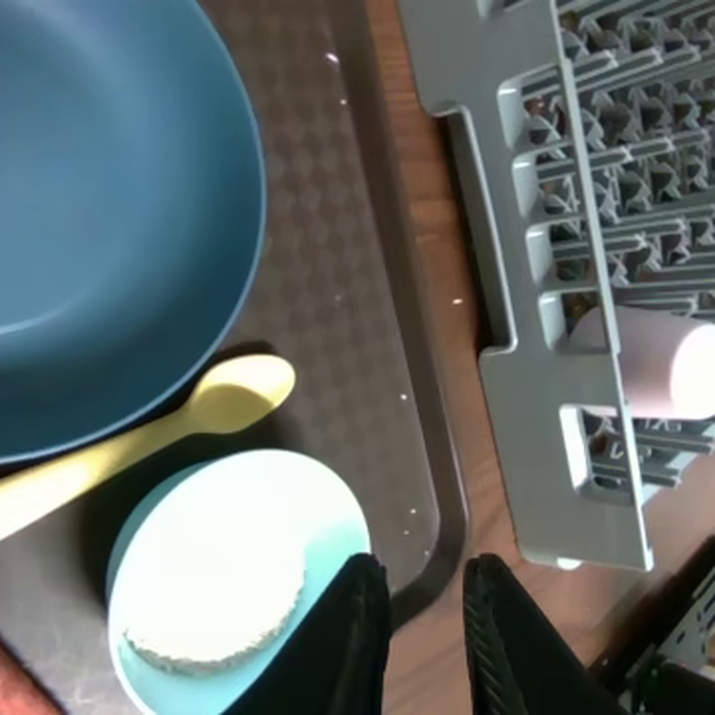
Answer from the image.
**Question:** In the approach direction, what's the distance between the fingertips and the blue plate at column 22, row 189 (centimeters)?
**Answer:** 18.5 cm

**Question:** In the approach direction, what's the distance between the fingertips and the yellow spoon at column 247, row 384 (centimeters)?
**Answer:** 20.0 cm

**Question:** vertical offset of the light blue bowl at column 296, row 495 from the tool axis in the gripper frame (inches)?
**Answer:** 4.9 in down

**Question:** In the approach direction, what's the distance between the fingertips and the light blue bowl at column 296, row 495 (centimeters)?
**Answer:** 17.9 cm

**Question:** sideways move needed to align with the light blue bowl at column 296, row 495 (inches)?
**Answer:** 2.3 in to the left

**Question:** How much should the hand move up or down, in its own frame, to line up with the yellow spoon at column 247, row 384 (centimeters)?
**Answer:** 7.4 cm down

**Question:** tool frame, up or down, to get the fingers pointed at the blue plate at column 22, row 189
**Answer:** up

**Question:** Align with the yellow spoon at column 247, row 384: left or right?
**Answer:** left

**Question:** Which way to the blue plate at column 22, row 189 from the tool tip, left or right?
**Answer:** left

